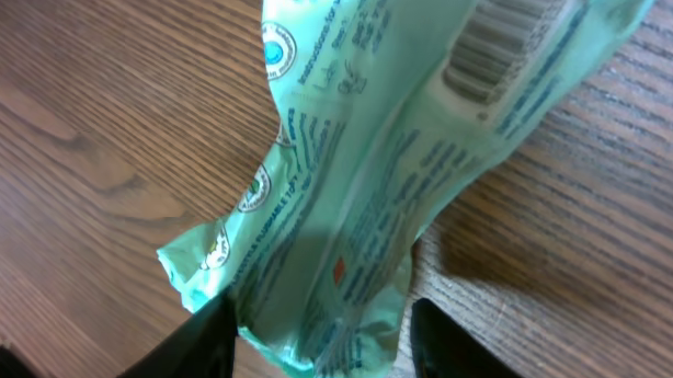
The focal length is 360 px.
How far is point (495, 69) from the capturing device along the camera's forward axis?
72 mm

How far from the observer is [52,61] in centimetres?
15.9

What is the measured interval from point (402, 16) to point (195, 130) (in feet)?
0.305

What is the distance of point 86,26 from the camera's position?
5.72 inches

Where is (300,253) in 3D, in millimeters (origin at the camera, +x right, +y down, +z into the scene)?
(-9, 16, 89)

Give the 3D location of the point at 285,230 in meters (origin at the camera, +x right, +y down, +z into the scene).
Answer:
(-0.012, 0.010, 0.087)

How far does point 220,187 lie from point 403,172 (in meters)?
0.085

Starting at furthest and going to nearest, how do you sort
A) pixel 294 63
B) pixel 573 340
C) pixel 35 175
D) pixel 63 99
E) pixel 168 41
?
pixel 35 175 → pixel 63 99 → pixel 168 41 → pixel 573 340 → pixel 294 63

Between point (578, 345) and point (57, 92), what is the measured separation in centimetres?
22.8

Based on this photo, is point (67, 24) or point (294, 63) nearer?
point (294, 63)

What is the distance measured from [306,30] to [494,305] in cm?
9.4

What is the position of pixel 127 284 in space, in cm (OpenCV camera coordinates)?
(-10.7, 4.9, 18.1)

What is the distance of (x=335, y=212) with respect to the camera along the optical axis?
87 mm

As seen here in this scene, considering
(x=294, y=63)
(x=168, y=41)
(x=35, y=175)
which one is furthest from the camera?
(x=35, y=175)

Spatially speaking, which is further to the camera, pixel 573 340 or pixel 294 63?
pixel 573 340

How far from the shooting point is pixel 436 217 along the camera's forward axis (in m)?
0.108

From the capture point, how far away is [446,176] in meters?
0.079

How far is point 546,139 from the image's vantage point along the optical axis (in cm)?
9.1

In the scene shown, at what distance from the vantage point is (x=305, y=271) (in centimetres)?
9.0

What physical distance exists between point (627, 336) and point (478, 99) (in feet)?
0.260

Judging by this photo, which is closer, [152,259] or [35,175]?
[152,259]

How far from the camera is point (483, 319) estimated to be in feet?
0.361

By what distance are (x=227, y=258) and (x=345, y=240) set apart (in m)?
0.030
